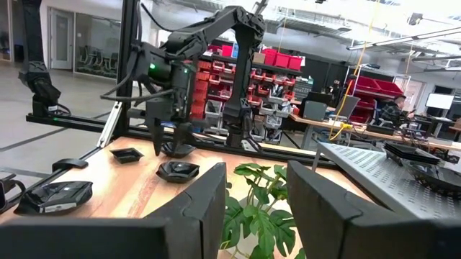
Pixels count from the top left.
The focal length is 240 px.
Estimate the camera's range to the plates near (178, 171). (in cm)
51.6
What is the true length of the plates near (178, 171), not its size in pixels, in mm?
86
